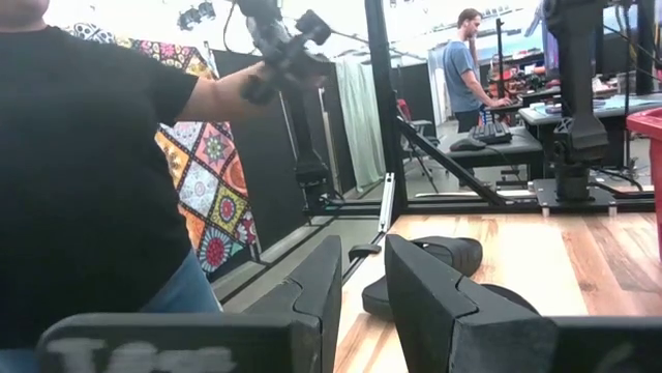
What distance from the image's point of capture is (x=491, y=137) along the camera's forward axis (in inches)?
47.25

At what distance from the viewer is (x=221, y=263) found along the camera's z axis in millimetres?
2641

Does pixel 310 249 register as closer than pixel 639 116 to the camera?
No

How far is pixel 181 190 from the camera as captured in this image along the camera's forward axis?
2.35m

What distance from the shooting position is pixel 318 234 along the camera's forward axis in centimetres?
348.7

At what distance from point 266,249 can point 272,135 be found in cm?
108.8

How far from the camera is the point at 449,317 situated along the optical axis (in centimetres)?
6.1

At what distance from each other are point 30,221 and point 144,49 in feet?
6.80

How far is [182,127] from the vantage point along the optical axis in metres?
2.37

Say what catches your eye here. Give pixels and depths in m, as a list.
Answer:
- black shirt (94, 176): 0.501 m

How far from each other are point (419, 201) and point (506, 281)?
0.39 m

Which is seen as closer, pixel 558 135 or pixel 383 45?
pixel 558 135

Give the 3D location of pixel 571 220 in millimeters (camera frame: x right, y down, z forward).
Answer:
(460, 63, 641)

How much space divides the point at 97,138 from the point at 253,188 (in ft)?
8.32

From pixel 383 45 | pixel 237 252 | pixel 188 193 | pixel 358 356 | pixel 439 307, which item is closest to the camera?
pixel 439 307

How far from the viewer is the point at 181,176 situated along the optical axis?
7.714ft

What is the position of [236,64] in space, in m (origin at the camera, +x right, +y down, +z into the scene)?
(-0.832, -1.050, 2.851)

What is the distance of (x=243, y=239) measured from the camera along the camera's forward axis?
9.438ft
